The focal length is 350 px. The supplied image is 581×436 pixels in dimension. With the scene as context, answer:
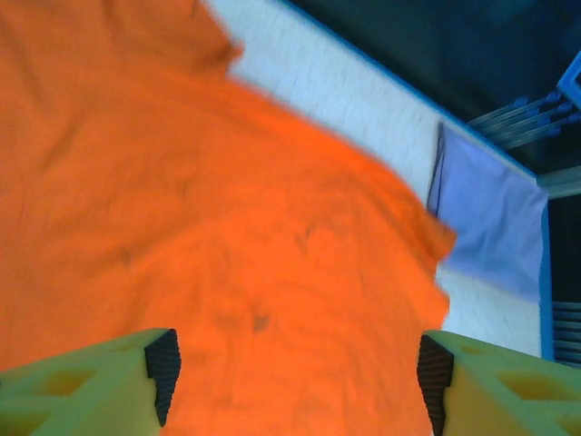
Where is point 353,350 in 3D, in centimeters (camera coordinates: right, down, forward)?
(7.4, 15.6, 41.6)

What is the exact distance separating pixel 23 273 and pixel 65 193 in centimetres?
6.9

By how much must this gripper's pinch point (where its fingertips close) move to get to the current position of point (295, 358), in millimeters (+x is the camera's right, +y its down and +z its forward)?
(4, 115, 281)

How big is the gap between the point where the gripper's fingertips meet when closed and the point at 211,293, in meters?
0.260

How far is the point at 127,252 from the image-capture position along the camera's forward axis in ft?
1.001

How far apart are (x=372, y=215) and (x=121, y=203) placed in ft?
0.982

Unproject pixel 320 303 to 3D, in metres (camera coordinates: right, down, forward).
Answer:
(0.033, 0.098, 0.400)

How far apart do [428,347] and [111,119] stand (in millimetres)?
324

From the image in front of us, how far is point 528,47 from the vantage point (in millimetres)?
468

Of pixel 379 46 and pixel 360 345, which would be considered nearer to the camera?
pixel 360 345

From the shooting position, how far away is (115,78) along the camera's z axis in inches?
12.69

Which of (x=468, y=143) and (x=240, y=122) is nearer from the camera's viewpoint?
(x=240, y=122)

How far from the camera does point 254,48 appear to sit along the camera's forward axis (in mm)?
410

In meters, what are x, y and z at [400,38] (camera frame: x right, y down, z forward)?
(0.154, -0.250, 0.490)

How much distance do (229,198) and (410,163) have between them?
299 mm

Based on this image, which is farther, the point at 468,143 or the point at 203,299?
the point at 468,143

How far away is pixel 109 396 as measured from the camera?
0.205ft

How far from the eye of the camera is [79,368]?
7.1 centimetres

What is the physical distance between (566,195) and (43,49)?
0.909 m

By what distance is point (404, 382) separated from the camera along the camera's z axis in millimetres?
451

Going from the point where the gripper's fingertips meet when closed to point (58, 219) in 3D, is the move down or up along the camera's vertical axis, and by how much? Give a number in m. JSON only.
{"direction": "up", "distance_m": 0.033}

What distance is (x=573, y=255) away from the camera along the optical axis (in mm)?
694

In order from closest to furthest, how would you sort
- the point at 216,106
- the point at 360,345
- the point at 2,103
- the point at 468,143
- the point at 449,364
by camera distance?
the point at 449,364 < the point at 2,103 < the point at 216,106 < the point at 360,345 < the point at 468,143

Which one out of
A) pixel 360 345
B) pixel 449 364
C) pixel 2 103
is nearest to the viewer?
pixel 449 364

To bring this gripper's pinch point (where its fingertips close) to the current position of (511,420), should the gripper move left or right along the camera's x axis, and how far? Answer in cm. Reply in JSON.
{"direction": "right", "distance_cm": 3.3}

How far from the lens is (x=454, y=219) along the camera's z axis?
0.530 metres

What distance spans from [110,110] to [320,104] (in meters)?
0.246
